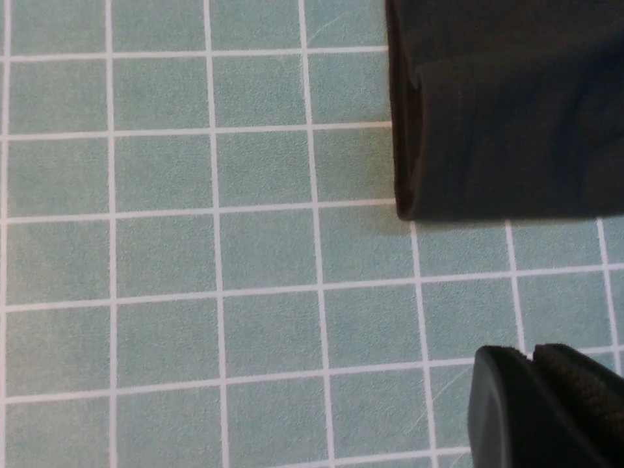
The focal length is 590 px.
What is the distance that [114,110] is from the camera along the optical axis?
0.931 ft

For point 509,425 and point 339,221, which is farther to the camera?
point 339,221

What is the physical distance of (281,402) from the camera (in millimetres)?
269

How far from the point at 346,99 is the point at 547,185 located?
108 millimetres

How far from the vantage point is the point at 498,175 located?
288 mm

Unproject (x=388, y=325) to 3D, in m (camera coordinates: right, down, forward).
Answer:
(0.036, 0.044, 0.280)

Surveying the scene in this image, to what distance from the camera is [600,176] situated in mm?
298

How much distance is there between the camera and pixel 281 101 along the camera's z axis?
0.293 metres

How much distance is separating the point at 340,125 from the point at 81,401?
17.7 centimetres

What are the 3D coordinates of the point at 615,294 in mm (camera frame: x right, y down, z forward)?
(150, 30, 294)

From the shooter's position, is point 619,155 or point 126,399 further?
point 619,155

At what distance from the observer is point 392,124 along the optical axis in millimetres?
296

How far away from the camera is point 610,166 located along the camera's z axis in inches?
11.78

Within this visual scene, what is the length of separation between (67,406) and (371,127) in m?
0.194

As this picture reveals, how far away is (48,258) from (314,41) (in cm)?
16.7

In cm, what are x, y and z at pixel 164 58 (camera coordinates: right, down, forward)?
(-7.3, -8.7, 29.0)

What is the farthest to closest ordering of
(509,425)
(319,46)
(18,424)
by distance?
(319,46)
(18,424)
(509,425)

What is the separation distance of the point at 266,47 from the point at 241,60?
0.047 ft

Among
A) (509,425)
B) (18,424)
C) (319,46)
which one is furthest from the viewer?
(319,46)

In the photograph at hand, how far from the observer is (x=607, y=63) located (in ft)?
1.008

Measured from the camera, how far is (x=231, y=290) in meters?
0.275

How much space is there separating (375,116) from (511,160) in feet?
0.229

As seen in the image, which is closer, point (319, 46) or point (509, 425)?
point (509, 425)
